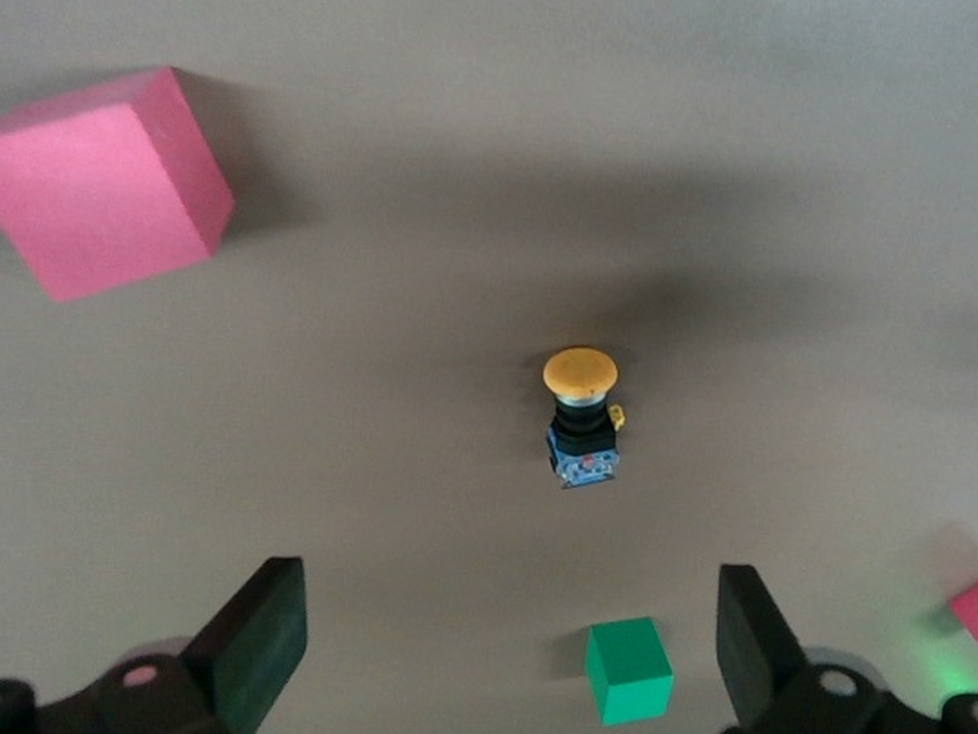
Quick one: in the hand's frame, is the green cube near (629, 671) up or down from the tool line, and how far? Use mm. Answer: Down by 204 mm
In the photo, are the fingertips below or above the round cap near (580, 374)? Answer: Below
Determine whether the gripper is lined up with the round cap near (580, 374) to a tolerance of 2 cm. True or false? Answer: False
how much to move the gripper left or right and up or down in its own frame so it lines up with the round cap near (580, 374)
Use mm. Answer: Right by 23 mm / up by 24 mm
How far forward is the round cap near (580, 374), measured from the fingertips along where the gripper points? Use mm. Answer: 206 mm
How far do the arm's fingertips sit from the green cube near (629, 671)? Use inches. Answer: 14.9 in
